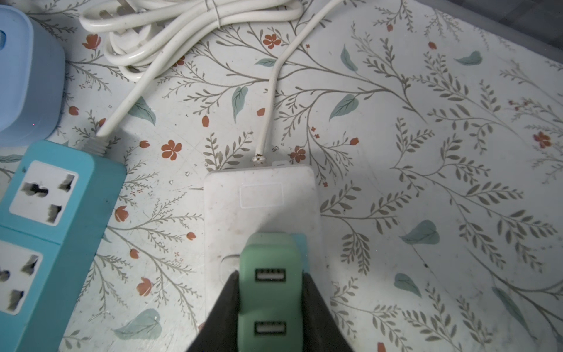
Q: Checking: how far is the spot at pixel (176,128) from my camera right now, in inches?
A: 6.7 inches
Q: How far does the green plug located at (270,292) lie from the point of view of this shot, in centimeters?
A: 7.8 centimeters
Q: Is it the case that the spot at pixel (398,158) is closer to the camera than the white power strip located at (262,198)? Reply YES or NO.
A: NO
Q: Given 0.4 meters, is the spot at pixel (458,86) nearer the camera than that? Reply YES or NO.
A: YES
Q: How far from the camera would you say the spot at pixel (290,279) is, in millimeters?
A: 79 millimeters
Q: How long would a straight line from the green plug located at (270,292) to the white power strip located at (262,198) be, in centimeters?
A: 5.9 centimeters
